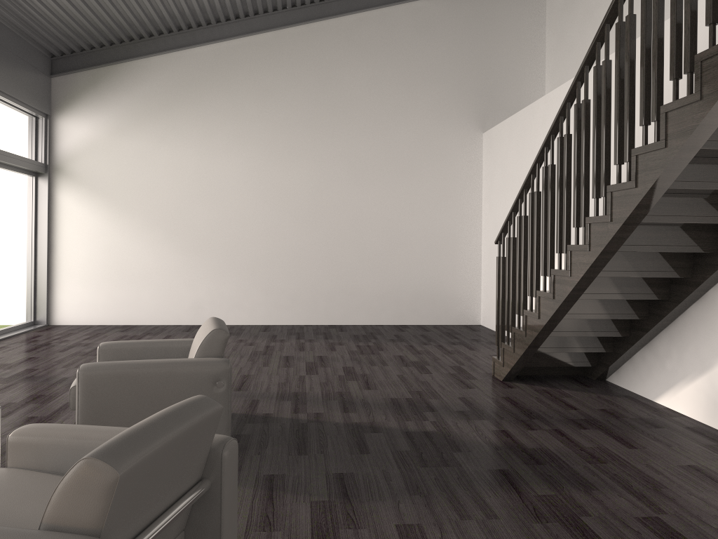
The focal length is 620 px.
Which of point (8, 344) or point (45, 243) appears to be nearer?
point (8, 344)

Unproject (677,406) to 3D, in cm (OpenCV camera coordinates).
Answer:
(238, 121, 465)

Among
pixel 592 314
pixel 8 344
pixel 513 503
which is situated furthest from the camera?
pixel 8 344

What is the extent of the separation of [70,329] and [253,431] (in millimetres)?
5759

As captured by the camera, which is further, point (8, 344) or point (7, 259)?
point (7, 259)

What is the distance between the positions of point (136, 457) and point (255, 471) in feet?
6.29

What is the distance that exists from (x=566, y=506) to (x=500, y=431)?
117 centimetres

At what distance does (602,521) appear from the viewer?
109 inches

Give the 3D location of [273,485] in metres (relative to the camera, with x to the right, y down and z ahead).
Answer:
(-0.43, 1.21, 3.14)

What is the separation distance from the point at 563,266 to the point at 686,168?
3.36 m

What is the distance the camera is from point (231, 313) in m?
9.39

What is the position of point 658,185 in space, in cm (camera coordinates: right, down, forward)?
(157, -31, 326)

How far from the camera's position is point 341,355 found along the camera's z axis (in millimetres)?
6882

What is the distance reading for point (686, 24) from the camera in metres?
2.98

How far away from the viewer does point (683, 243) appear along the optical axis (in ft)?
13.2

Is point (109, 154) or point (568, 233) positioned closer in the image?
point (568, 233)

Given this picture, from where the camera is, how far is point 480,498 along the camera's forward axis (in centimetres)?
300

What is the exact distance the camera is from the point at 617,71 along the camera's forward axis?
3.63 meters

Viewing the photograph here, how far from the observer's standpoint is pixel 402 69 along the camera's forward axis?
379 inches

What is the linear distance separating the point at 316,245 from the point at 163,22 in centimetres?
388

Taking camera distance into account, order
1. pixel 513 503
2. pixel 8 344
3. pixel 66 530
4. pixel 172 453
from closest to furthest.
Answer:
pixel 66 530 < pixel 172 453 < pixel 513 503 < pixel 8 344

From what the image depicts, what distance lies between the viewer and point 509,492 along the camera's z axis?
3.08 m

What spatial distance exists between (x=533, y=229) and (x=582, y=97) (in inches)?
84.1
